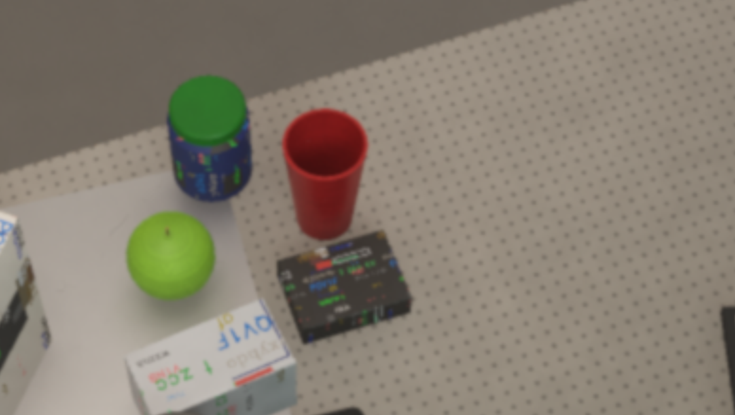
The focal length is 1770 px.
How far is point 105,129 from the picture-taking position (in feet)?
7.436

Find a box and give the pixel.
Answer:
[216, 370]

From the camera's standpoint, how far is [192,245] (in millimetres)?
1388

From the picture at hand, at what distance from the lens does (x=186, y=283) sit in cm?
139.1

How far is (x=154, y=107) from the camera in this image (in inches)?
90.03

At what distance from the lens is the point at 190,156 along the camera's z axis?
1.419 meters

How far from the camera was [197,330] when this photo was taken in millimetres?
1335

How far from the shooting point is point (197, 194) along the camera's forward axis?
1467 mm

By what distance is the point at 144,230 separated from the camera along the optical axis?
1394 mm
